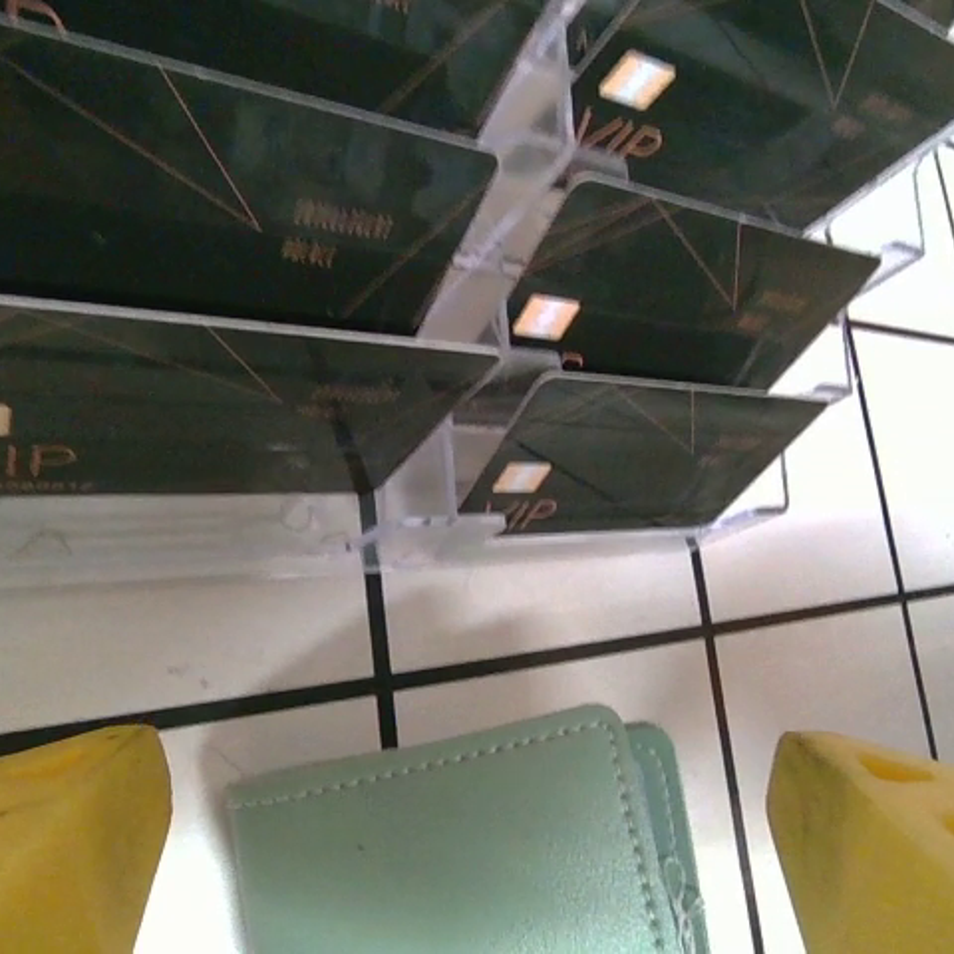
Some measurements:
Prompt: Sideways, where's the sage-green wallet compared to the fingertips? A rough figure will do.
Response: Roughly 11 millimetres to the right.

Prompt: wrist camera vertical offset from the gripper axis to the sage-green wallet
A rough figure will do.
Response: A correction of 40 millimetres down.

